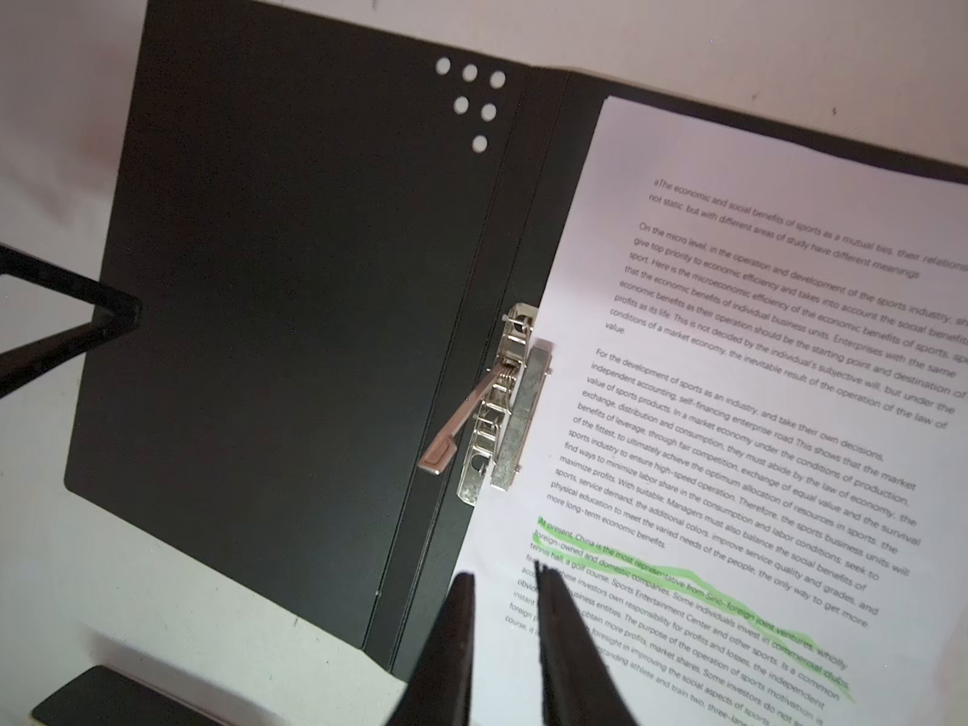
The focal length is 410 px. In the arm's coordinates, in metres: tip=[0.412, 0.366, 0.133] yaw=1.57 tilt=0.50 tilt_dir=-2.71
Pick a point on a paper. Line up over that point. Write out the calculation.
Paper: at (820, 328)
Spot straight below the gripper: (547, 463)
Gap right in the picture ~ 0.121 m
Gap up in the picture ~ 0.062 m
Picture right, in the arm's axes = (cos(yaw), sin(yaw)) = (cos(1.57), sin(1.57)) = (0.001, 1.000)
Picture up, in the arm's axes = (-sin(yaw), cos(yaw)) = (-1.000, 0.001)
Move = gap right * picture right + gap up * picture up = 0.121 * (0.001, 1.000) + 0.062 * (-1.000, 0.001) = (-0.062, 0.121) m
New position = tip + move = (0.412, 0.366) + (-0.062, 0.121) = (0.350, 0.487) m
Distance to move = sqrt((-0.062)**2 + 0.121**2) = 0.136 m
Already lined up (within 0.02 m)? 0.136 >= 0.02, so no
